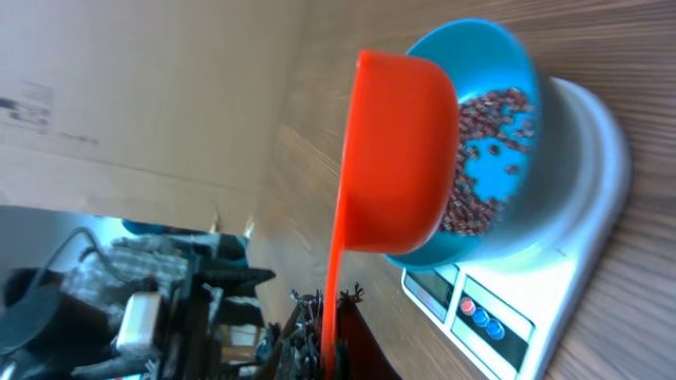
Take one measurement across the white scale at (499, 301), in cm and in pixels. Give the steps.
True span: about 19.9 cm
Opposite edges: (456, 346), (618, 126)
Span in pixels = sqrt((618 - 456)^2 + (346 - 126)^2) = 273 px
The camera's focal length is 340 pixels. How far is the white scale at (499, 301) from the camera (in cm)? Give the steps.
Depth = focal length * true span / span in pixels = 340 * 19.9 / 273 = 24.8 cm
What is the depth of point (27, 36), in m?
0.739
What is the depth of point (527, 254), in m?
0.224
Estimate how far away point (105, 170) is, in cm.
88.4
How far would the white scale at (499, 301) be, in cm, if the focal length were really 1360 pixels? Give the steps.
Depth = focal length * true span / span in pixels = 1360 * 19.9 / 273 = 99.1 cm
